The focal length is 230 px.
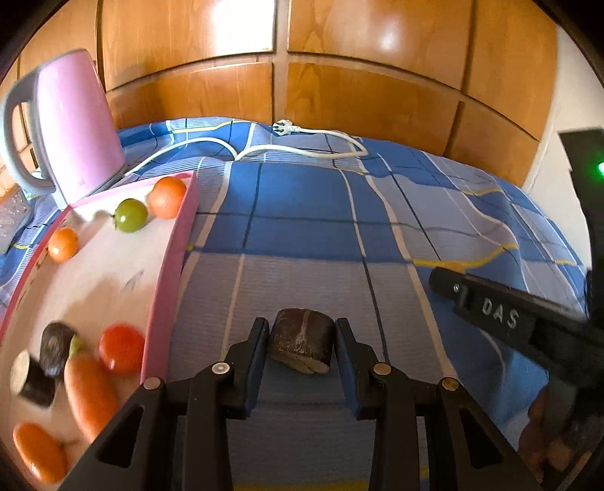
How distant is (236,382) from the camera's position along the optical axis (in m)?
0.069

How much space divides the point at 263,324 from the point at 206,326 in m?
0.046

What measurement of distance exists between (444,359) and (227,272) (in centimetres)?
15.8

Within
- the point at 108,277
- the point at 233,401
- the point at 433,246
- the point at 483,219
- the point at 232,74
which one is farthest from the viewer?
the point at 232,74

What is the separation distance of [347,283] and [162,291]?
119 millimetres

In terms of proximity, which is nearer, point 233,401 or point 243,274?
point 233,401

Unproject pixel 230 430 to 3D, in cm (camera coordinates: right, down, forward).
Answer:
(-3.4, 8.1, 8.7)

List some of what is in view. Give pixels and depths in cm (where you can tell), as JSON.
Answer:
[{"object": "green fruit", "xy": [130, 215], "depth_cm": 15.9}, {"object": "pink tray", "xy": [172, 272], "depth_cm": 13.0}, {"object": "blue checked bedspread", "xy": [302, 212], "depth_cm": 21.4}, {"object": "red fruit", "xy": [121, 348], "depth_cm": 8.6}, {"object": "plug", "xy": [287, 128], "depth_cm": 36.7}, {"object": "pink kettle", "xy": [72, 125]}]

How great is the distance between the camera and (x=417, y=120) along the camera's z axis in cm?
36.6

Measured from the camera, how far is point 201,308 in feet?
0.444

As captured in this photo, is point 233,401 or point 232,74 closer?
point 233,401

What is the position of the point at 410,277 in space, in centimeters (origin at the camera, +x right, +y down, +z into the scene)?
(8.7, 1.2, 16.8)

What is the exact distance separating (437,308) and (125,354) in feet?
0.657

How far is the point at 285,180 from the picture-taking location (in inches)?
9.45

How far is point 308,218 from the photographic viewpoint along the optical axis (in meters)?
0.209

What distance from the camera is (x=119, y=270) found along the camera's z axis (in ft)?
0.474

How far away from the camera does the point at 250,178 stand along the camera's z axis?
237mm

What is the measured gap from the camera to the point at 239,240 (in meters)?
0.182
